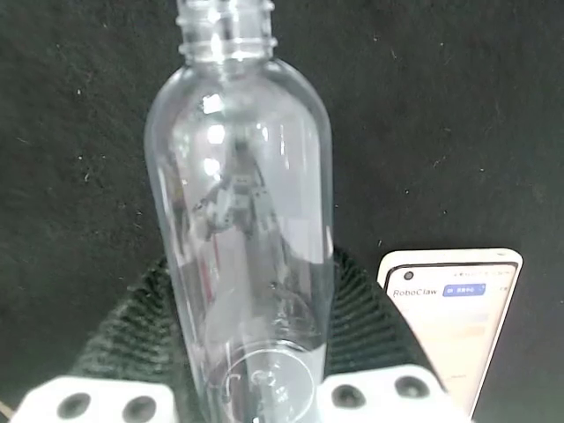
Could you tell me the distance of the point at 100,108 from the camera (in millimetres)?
154

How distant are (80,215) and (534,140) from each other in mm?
201

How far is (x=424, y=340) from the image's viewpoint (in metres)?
0.210

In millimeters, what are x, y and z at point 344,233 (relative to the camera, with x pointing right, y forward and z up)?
(32, 186, -12)

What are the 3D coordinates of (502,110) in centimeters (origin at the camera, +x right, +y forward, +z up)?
(9.8, 17.3, 4.2)

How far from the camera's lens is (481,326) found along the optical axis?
211 mm

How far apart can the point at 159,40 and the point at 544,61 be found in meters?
0.157

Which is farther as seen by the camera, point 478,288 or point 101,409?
point 478,288

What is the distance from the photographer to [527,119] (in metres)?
0.176

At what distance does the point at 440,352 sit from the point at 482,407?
0.196ft

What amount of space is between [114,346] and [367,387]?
0.055 m

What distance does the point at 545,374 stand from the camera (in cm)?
23.6

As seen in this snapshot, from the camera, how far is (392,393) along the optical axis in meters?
0.075

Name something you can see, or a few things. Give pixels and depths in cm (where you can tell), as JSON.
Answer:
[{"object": "clear capless bottle", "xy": [242, 176]}, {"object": "phone", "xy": [449, 308], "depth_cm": 20.4}]

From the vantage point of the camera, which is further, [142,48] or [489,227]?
[489,227]

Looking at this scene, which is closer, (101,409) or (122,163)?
(101,409)

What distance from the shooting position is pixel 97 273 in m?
0.179

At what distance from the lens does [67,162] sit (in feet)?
0.526
